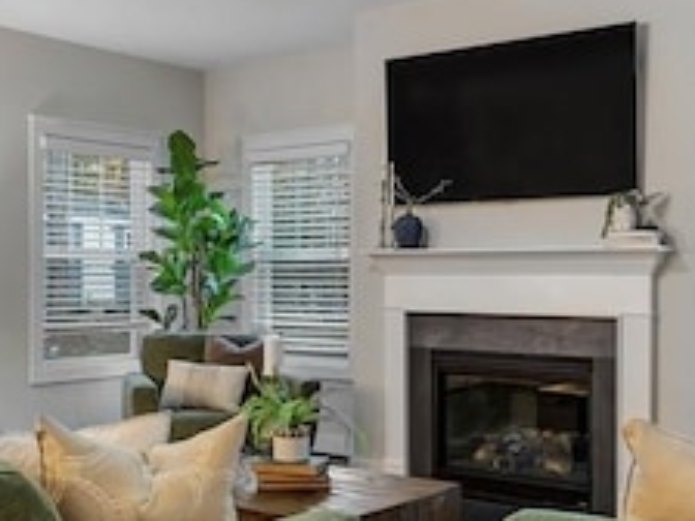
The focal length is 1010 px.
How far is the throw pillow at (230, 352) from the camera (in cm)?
557.8
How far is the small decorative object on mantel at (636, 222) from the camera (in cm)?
460.5
